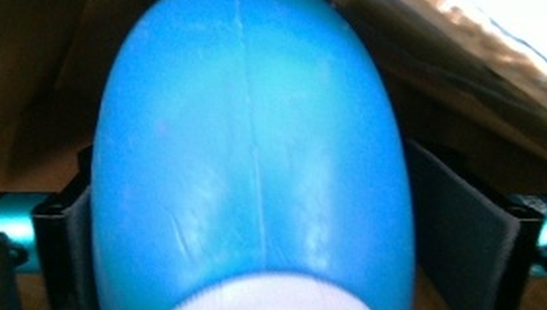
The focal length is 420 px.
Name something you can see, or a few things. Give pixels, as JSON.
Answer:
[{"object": "blue bottle", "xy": [251, 157]}]

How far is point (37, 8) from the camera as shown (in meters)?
0.12

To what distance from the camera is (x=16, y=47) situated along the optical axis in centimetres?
12.1

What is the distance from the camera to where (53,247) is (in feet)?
0.23

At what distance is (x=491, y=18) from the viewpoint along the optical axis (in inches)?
2.27

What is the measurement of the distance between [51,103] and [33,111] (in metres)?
0.02

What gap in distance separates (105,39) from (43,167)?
0.09 meters

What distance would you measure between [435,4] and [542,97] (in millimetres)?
21

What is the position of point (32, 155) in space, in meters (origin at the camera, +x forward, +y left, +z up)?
(0.138, 0.084, 0.000)

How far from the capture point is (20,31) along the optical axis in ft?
0.39

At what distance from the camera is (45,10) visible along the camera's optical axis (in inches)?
5.35

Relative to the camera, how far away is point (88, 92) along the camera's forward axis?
0.21m

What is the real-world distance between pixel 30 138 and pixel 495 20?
149 millimetres

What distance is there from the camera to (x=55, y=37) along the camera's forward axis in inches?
6.40

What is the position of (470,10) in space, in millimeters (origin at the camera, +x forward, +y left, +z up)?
(57, -25, 19)
